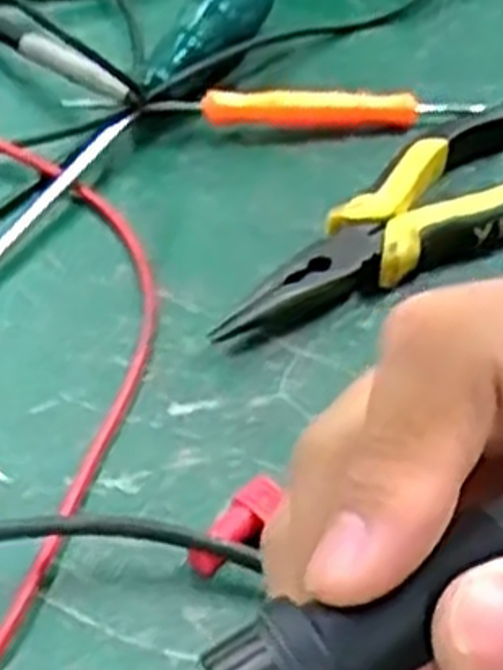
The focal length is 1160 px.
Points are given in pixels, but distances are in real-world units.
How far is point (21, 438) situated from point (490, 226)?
0.544 feet

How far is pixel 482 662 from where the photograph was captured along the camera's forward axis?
0.543ft

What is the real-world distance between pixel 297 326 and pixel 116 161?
0.324 ft

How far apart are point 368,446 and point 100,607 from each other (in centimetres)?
12.9

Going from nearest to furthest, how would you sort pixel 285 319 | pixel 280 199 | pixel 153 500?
pixel 153 500, pixel 285 319, pixel 280 199

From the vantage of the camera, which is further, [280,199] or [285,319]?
[280,199]

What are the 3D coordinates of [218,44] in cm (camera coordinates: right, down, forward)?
(-1.2, -10.5, 42.3)

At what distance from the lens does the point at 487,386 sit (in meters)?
0.170

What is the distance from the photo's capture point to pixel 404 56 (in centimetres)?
47.6

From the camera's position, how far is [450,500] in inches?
6.66

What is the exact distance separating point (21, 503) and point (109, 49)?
21.2cm

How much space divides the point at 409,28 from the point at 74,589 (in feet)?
0.986

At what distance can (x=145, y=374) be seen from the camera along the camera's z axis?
0.336 m

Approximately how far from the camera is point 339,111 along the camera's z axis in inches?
16.45

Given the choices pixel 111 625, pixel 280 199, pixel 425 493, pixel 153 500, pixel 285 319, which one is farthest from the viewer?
pixel 280 199

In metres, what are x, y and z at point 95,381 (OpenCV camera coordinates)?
(-0.045, 0.014, 0.333)

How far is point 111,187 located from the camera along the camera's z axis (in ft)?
1.295

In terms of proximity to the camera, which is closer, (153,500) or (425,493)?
(425,493)

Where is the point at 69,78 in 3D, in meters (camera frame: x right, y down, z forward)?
(-0.066, -0.093, 0.421)

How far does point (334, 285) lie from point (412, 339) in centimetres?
18.3

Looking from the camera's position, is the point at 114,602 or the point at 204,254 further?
the point at 204,254

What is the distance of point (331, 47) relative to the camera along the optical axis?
1.525 feet

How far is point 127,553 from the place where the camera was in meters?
0.291
